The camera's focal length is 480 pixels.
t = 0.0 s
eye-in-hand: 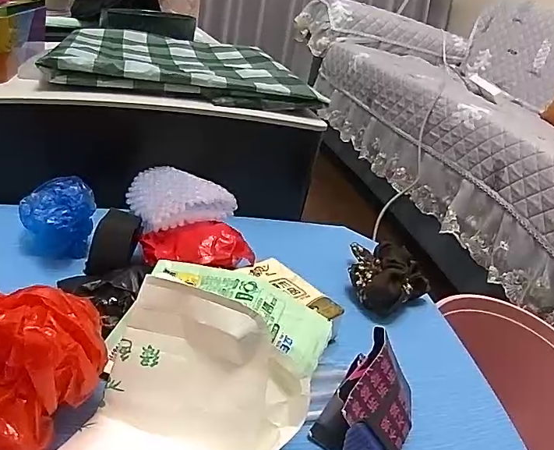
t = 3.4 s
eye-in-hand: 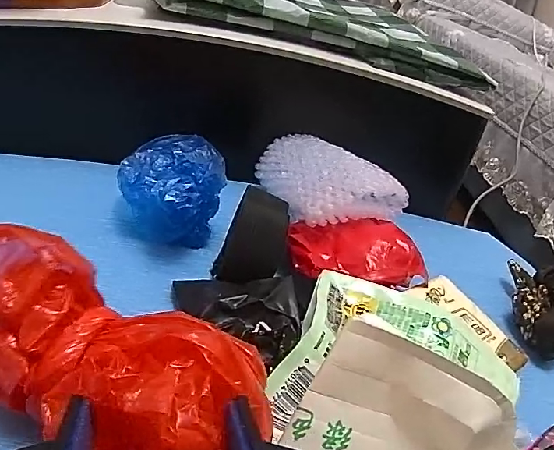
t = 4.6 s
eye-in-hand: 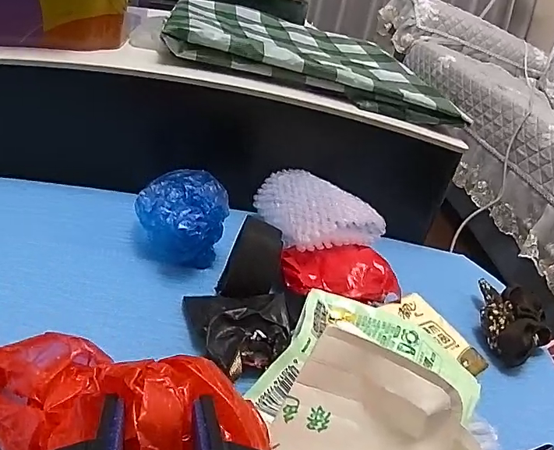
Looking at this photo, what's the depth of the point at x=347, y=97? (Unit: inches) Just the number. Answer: 14.7
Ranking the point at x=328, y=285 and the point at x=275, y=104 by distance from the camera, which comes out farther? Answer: point at x=275, y=104
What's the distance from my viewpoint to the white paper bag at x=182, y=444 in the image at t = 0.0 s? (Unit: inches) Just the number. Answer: 8.3
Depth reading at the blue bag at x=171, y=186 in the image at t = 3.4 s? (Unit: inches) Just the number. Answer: 9.3
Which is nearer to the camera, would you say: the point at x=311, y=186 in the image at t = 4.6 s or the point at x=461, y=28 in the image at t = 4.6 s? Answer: point at x=311, y=186 in the image at t = 4.6 s
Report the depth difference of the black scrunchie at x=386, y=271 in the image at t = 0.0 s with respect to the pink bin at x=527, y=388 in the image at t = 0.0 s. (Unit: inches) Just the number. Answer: -5.7
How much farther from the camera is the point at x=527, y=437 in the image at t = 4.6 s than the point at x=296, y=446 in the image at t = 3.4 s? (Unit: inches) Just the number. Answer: 4.4
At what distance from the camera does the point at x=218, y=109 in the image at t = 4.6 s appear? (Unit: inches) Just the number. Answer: 13.4
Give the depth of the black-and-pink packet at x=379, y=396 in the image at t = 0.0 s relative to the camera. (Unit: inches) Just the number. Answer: 9.5
